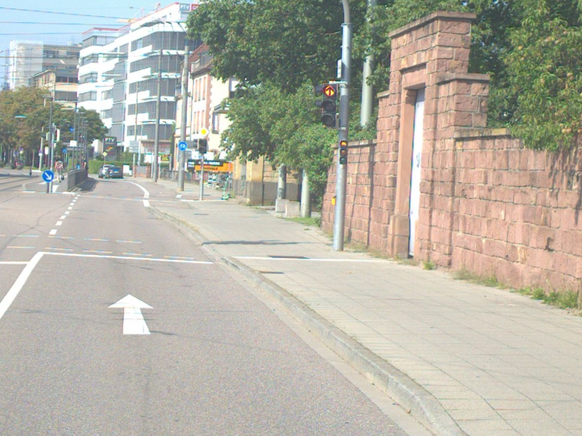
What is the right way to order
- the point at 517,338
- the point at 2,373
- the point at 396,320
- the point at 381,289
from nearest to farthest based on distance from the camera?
the point at 2,373
the point at 517,338
the point at 396,320
the point at 381,289

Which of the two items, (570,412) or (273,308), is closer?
(570,412)

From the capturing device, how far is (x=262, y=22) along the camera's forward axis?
148 feet

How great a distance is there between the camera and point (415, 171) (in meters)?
31.4

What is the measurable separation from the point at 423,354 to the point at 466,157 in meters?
12.5

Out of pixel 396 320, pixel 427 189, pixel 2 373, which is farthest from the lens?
pixel 427 189

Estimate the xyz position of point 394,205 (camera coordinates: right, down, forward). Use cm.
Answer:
(190, -23, 3356)

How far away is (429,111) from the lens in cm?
3130

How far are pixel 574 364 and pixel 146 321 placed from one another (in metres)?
5.45

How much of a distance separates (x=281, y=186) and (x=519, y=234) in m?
55.7

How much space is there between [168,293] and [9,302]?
2608 mm

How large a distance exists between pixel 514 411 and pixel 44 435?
2.82 m

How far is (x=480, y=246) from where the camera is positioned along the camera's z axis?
25.4m

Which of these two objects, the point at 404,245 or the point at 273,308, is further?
the point at 404,245

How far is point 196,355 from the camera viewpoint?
14990 mm

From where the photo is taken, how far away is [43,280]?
76.1ft

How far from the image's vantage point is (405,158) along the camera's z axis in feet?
105

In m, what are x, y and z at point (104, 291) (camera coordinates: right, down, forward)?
(-2.24, 0.88, 21.85)

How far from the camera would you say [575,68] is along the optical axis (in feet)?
63.7

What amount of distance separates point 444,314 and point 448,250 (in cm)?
949

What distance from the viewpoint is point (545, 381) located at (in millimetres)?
12524

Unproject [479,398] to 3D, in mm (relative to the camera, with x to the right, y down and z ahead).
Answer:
(1180, 1123, 11495)

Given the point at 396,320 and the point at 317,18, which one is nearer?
the point at 396,320
